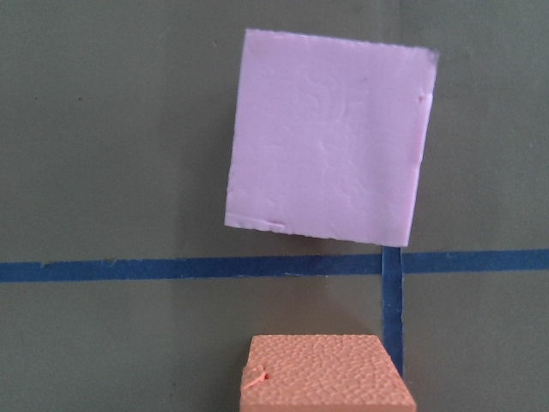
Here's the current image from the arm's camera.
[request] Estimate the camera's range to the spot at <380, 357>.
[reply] The depth is 16 centimeters.
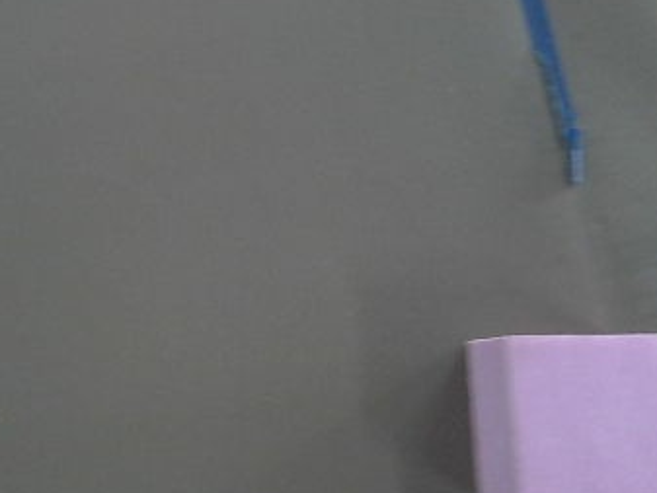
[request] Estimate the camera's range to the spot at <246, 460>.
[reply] The depth is 37 centimeters.
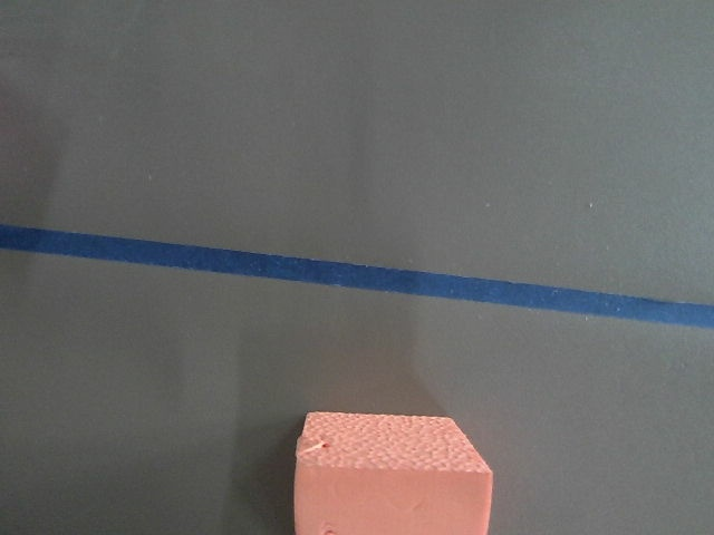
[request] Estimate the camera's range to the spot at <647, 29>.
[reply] The depth is 22 centimeters.
